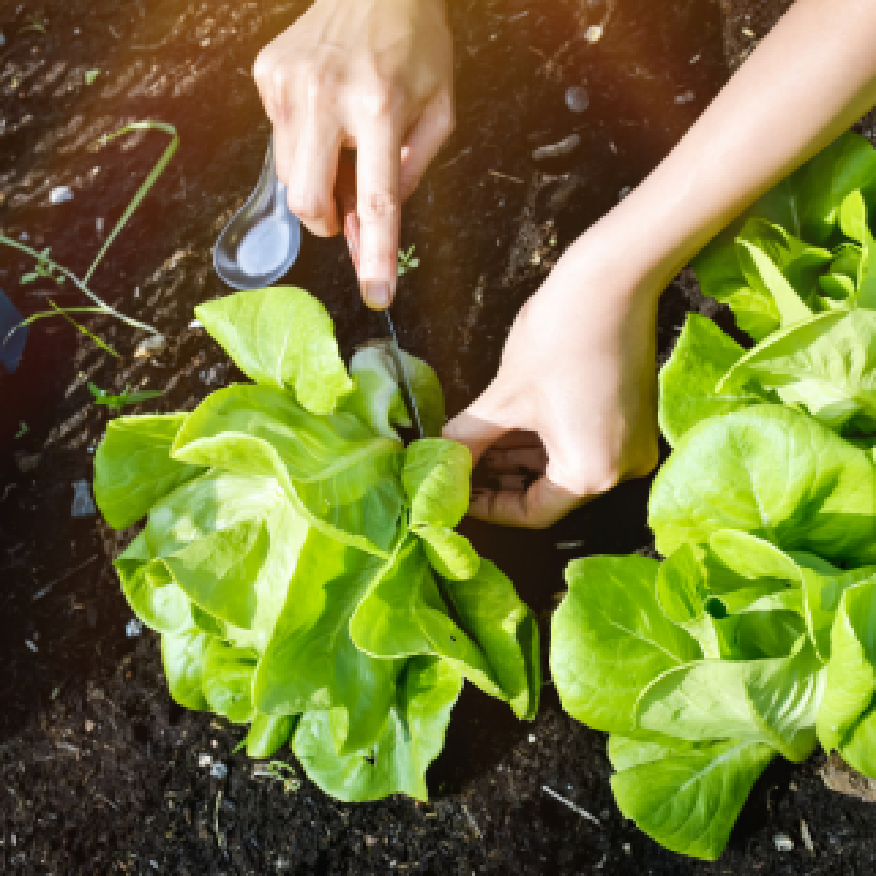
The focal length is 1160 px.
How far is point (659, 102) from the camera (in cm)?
62.4
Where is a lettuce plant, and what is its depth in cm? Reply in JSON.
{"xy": [315, 555], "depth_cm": 46.8}
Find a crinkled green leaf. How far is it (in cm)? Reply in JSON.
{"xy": [768, 484], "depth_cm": 44.6}
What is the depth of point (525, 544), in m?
0.59
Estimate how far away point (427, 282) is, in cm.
62.8
